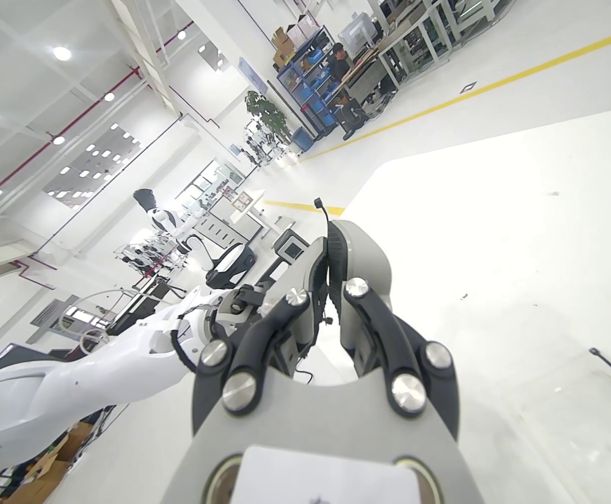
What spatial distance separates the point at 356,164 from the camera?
273.4cm

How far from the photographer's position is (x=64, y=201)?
19.437ft

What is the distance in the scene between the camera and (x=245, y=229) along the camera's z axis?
12.038ft

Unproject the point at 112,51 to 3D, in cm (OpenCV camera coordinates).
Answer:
(-420.7, -441.6, 498.0)

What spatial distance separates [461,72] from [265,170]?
4841mm

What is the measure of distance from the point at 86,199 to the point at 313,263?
8.129 m

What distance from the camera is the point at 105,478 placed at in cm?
240.6

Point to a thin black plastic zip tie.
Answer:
(319, 205)

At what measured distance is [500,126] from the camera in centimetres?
136.2

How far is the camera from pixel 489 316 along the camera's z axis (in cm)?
27.6

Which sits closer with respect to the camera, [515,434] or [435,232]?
[515,434]

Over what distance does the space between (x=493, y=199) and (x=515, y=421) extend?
0.326 meters

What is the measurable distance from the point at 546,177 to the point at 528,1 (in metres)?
3.680

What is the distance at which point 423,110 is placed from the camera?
7.494 feet

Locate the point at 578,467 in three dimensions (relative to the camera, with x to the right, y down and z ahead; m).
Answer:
(0.226, 0.178, 0.174)

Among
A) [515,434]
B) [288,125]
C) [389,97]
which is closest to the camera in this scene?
[515,434]

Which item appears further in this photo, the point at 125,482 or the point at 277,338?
the point at 125,482

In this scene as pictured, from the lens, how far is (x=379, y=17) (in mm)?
3005
